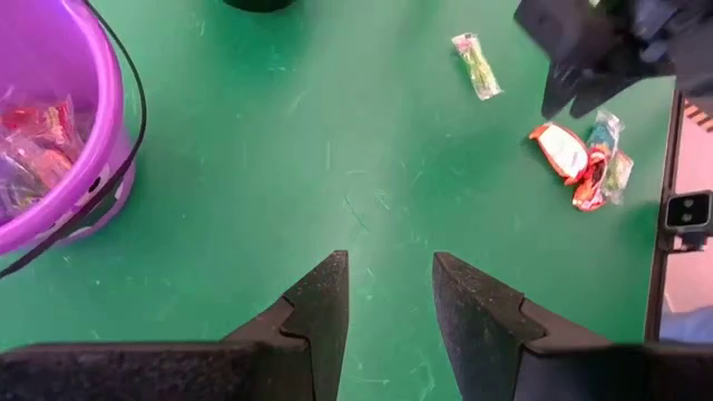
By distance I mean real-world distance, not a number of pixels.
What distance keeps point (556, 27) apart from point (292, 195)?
23.6 centimetres

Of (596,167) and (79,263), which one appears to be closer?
(79,263)

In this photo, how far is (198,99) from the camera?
0.322 m

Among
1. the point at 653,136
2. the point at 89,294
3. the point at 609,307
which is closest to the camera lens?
the point at 89,294

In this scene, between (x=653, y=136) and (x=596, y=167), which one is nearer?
(x=596, y=167)

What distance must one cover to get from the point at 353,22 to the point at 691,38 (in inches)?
10.99

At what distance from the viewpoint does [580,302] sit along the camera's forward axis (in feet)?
1.254

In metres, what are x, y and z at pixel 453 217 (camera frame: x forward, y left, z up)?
(0.363, -0.095, -0.014)

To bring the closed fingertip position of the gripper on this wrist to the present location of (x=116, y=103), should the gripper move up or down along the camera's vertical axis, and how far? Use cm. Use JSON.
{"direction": "up", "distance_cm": 6.9}

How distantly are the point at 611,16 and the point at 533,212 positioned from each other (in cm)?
19.6

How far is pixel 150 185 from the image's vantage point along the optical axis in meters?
0.297

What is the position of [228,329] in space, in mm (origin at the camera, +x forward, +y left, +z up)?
(290, 105, -101)

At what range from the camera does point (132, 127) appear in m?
0.301

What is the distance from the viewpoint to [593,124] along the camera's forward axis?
1.438ft

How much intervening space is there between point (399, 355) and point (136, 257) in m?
0.234

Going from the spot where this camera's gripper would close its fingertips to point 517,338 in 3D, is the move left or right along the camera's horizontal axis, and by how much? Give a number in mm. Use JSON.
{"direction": "right", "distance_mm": 16}

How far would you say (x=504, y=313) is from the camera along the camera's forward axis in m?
0.068

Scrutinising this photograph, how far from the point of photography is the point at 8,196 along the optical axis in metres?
0.247

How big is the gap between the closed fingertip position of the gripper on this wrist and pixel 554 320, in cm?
5.1

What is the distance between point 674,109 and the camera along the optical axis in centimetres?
48.3

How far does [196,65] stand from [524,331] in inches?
13.88

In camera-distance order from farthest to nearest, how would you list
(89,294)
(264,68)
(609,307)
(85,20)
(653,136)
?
(653,136) > (609,307) > (264,68) > (89,294) > (85,20)

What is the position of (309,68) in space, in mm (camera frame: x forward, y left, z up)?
(356, 50, 134)

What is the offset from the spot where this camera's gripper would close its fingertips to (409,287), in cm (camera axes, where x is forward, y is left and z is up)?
(22.7, -3.6, -5.9)

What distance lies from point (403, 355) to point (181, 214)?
228 millimetres

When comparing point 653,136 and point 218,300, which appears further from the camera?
point 653,136

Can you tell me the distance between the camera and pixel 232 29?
343 mm
